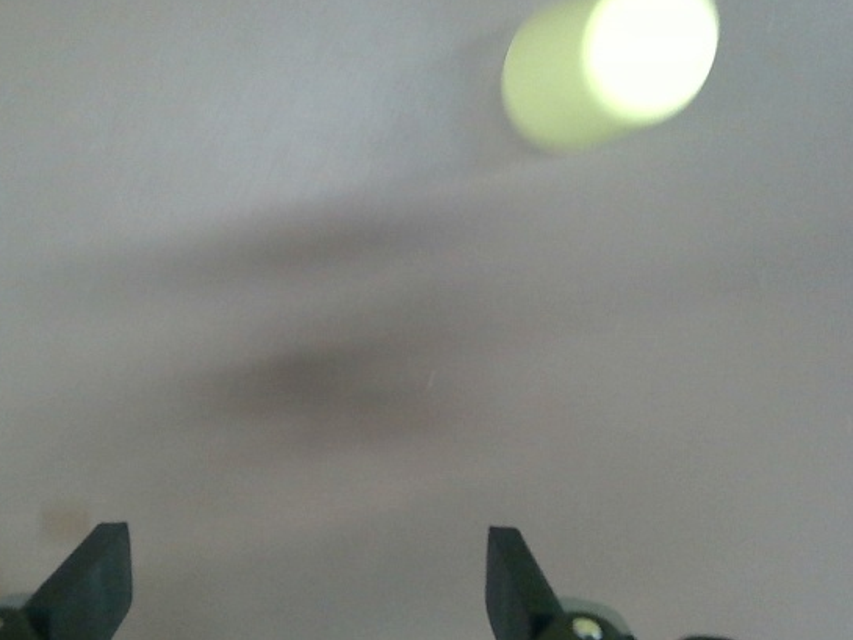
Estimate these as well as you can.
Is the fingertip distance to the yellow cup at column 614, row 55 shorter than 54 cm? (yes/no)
yes
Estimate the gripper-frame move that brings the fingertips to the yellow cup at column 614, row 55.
11.8 cm to the right / 15.8 cm up / 10.1 cm forward
